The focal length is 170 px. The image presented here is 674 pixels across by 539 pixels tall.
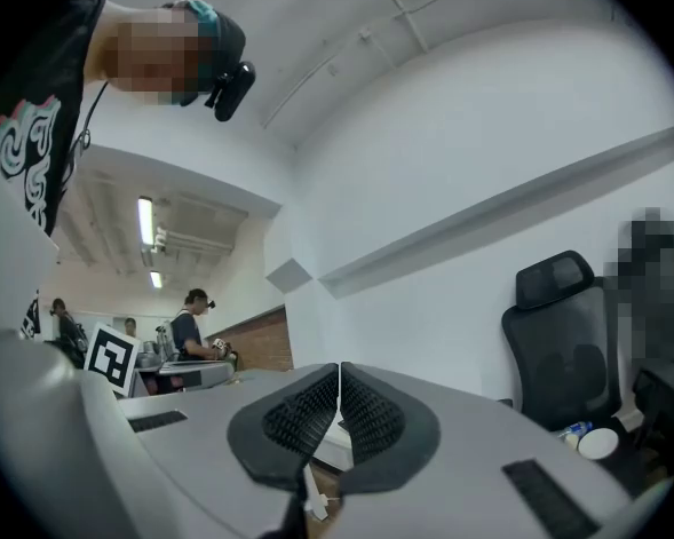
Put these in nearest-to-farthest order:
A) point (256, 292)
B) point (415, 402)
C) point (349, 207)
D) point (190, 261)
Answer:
point (415, 402)
point (349, 207)
point (256, 292)
point (190, 261)

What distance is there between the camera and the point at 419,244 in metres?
0.98

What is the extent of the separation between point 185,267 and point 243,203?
4.30m

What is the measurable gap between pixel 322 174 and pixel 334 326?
1.32m

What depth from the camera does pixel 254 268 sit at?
2.32 meters

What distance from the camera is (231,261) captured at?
3249 mm

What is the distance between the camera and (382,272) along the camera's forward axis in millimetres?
1113

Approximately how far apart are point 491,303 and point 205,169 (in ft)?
6.56

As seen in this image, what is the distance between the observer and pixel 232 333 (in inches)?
120.38

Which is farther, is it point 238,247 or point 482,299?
point 238,247

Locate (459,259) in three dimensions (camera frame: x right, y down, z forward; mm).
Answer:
(650, -59, 809)

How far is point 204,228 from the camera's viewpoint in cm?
307.6

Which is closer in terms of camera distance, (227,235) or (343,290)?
(343,290)

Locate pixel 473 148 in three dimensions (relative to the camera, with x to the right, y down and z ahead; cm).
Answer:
(71.6, -65.0, 66.9)

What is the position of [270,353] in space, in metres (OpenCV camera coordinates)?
(-0.873, 1.091, 2.048)

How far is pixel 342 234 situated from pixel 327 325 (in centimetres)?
65.0

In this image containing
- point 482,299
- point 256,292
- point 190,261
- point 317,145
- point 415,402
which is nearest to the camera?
point 415,402

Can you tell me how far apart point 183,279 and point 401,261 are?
20.492ft

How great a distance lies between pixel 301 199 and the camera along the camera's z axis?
1619 mm

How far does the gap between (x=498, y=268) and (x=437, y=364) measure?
0.59m

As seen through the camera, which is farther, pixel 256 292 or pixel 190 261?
pixel 190 261

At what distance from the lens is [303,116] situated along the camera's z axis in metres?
1.67

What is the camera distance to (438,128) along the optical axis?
81.0 centimetres
